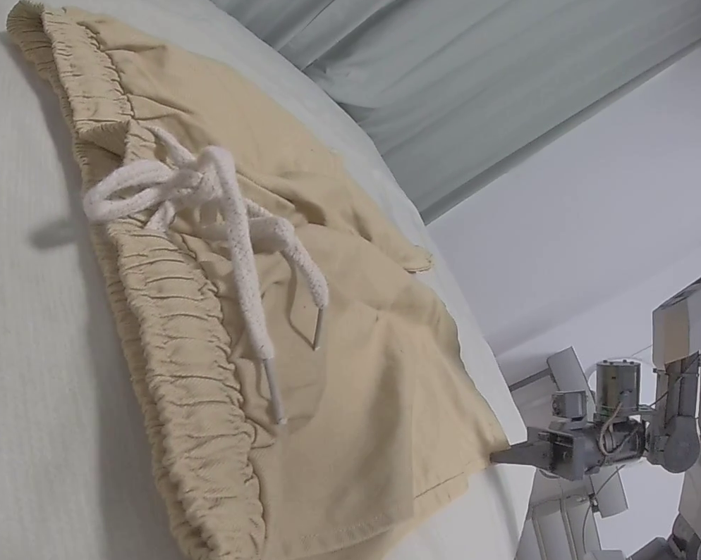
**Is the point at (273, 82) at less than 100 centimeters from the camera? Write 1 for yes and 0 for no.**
1

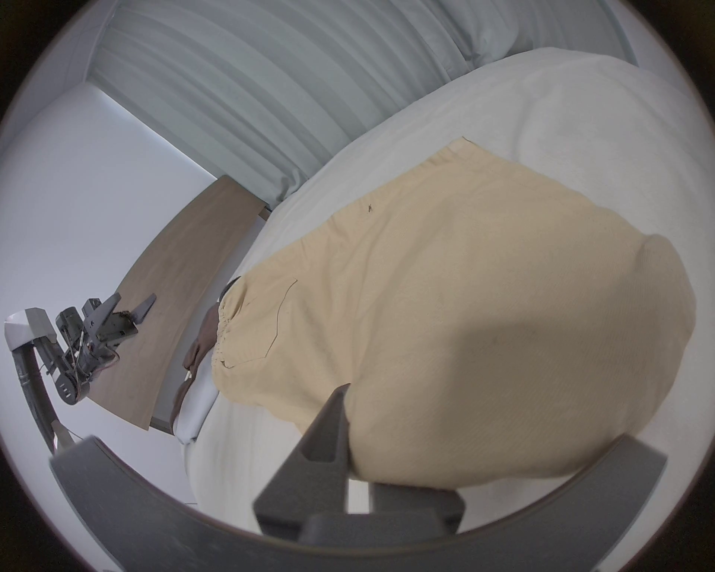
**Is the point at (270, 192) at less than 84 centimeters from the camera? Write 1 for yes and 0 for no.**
0

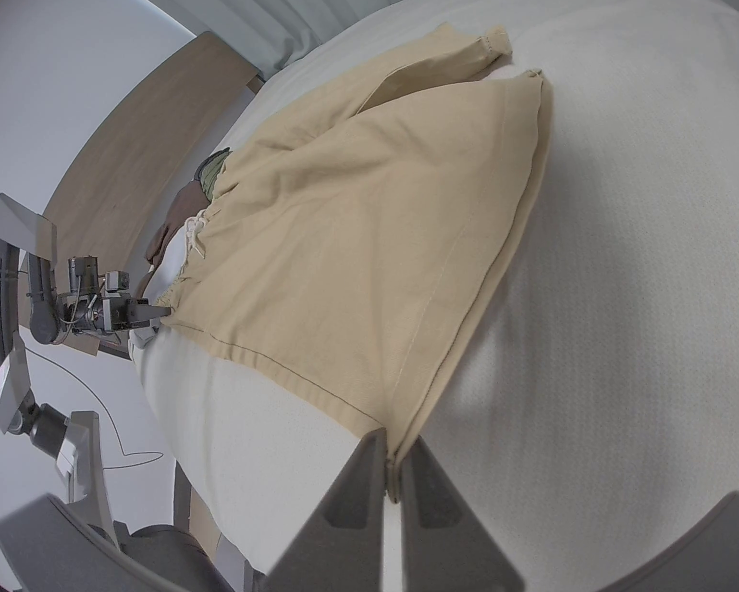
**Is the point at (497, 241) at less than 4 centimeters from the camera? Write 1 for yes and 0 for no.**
0

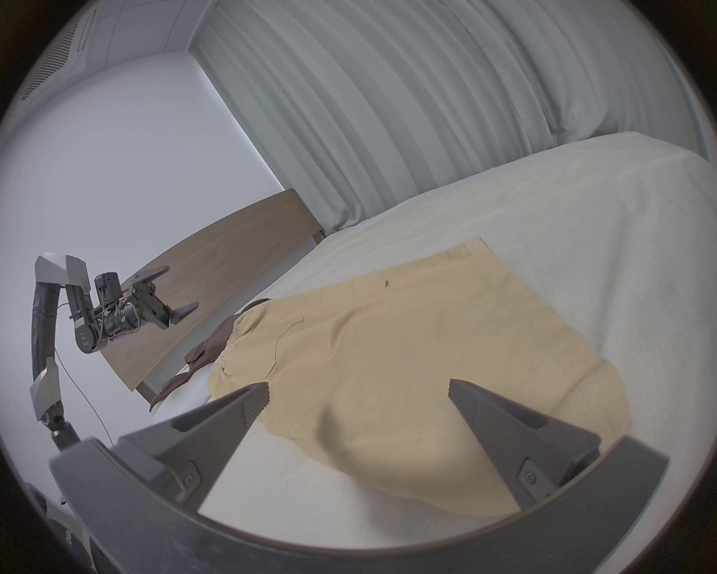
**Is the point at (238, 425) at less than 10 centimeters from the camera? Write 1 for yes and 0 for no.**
1

